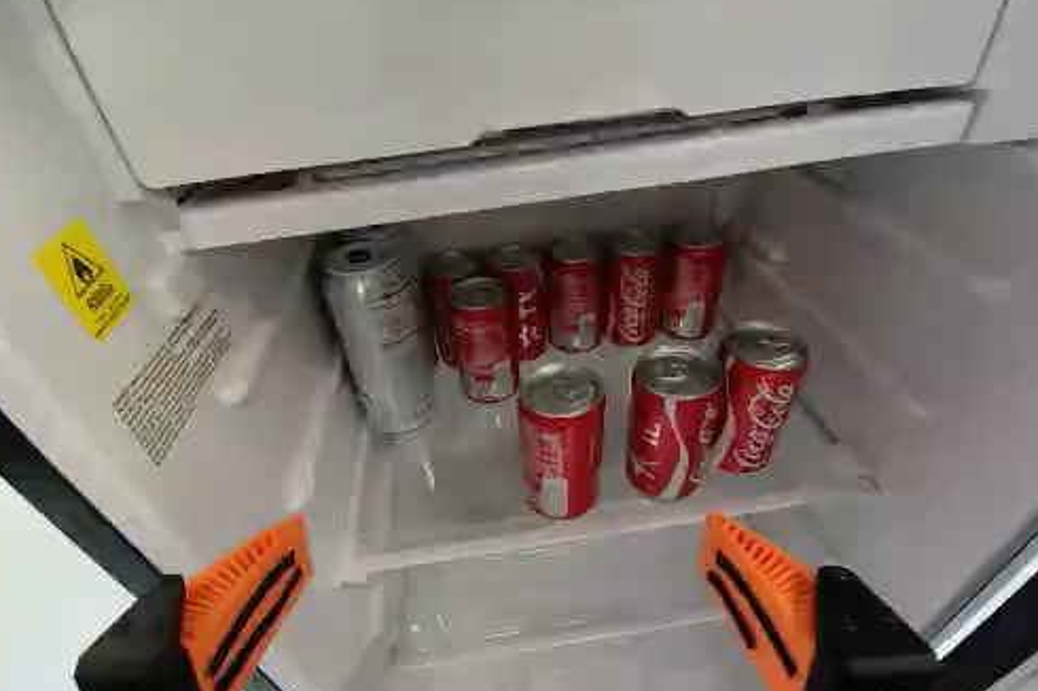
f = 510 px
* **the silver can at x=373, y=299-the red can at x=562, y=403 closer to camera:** red can
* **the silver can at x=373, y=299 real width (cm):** 7
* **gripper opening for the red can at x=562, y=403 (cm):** 5
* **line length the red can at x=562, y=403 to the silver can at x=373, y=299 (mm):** 163
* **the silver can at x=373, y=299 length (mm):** 161
